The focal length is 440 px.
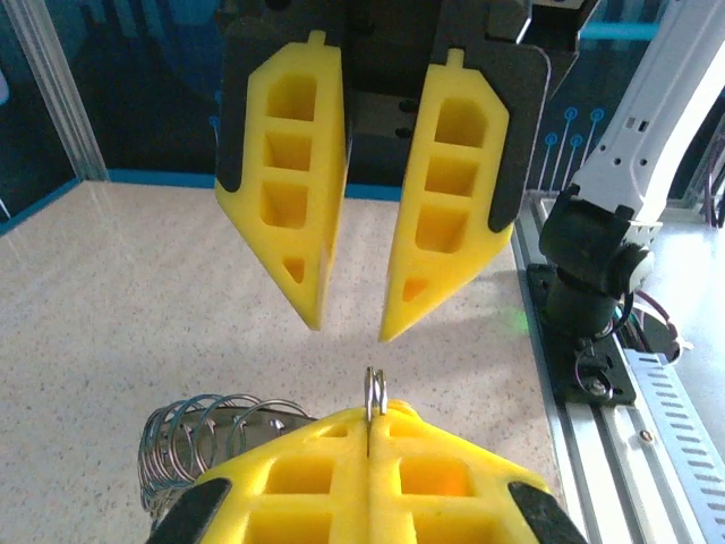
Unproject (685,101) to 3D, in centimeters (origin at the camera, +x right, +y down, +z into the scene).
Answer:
(23.2, -12.2, 31.3)

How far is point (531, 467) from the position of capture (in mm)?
340

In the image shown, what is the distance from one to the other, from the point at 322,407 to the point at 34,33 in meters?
0.710

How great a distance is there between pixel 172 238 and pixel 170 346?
0.211 meters

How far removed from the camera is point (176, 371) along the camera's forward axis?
419 millimetres

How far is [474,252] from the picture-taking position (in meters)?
0.097

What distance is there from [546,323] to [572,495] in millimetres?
175

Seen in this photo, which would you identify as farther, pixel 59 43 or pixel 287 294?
pixel 59 43

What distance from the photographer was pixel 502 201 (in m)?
0.095

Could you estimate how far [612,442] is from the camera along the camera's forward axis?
35.6 centimetres

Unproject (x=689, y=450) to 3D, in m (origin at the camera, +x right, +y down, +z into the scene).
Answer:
(0.262, 0.143, 0.350)

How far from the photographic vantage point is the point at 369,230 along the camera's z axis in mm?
619

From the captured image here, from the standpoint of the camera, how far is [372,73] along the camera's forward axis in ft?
0.417

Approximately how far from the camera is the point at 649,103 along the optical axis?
0.327 meters

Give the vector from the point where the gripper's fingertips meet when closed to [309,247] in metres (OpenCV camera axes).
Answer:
(-0.013, -0.040, 0.005)

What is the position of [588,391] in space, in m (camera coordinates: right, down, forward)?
(0.198, 0.105, 0.384)

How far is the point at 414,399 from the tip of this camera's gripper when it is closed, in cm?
31.3

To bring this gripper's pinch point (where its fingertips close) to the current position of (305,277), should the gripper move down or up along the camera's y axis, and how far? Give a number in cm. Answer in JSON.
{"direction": "up", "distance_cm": 3.3}

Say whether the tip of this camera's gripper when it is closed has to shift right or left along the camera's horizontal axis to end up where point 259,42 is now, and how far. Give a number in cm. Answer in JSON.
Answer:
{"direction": "left", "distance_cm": 2.3}

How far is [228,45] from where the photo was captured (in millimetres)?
95

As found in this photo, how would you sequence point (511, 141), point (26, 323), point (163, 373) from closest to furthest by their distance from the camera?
point (511, 141), point (163, 373), point (26, 323)

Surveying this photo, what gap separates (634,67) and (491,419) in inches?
20.26

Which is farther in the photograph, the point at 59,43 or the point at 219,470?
the point at 59,43

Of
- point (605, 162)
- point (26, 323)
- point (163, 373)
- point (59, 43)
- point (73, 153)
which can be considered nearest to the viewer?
point (605, 162)

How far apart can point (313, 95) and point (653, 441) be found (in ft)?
1.310

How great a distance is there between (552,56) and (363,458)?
11.3 centimetres

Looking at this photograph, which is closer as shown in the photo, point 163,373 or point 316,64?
point 316,64
